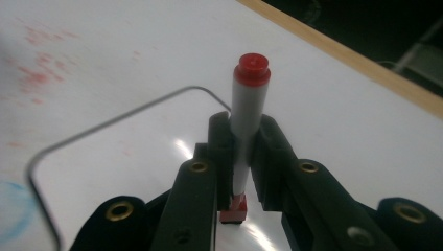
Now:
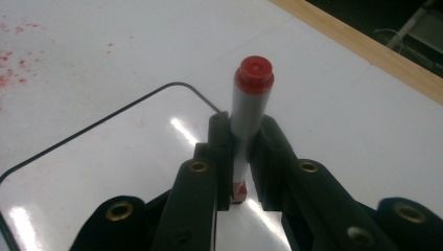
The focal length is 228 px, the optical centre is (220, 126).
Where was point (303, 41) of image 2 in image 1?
[310, 59]
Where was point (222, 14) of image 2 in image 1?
[235, 33]
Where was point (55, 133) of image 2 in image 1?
[86, 123]
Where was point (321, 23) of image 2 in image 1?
[325, 46]
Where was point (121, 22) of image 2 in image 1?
[146, 35]
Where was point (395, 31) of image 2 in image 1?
[394, 63]
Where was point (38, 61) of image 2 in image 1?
[73, 63]
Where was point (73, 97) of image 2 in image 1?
[102, 94]
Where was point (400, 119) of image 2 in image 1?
[403, 130]
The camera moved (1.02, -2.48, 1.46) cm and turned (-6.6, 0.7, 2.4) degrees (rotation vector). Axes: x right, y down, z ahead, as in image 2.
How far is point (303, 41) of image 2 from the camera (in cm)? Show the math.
In image 1: (310, 59)
Lens distortion: small
With the camera's turn undone = (310, 59) rotated by (6.6, -0.7, -2.4) degrees = (307, 26)
Parallax in y = 26 - 41 = -15 px
Pixels from centre = 26 - 126 = -100 px
Depth = (focal length × move down - pixels from centre × move ahead) / parallax = (228 × (-2.48) - (-100) × 1.46) / (-15) = (-565.44 - (-146)) / (-15) = -419.44 / (-15) = 28.0 cm
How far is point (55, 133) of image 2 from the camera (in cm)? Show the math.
In image 1: (86, 123)
Lens distortion: small
With the camera's turn undone = (86, 123) rotated by (6.6, -0.7, -2.4) degrees = (81, 102)
Parallax in y = 102 - 133 = -31 px
Pixels from centre = 102 - 126 = -24 px
Depth = (focal length × move down - pixels from centre × move ahead) / parallax = (228 × (-2.48) - (-24) × 1.46) / (-31) = (-565.44 - (-35.04)) / (-31) = -530.4 / (-31) = 17.1 cm
